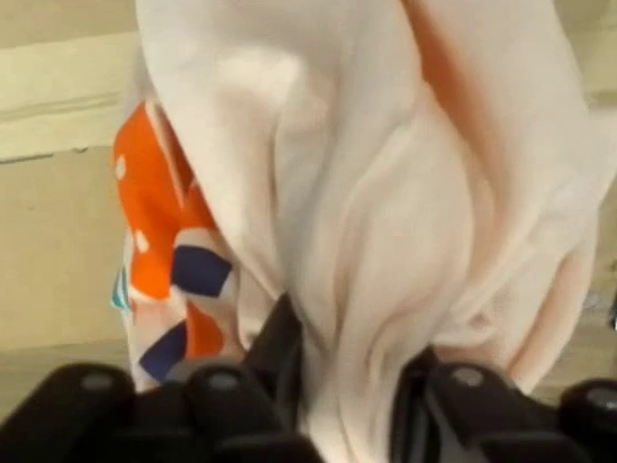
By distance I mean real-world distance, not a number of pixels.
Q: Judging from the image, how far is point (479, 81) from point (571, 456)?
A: 7.3 cm
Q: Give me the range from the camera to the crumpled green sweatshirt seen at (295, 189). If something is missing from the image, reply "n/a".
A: n/a
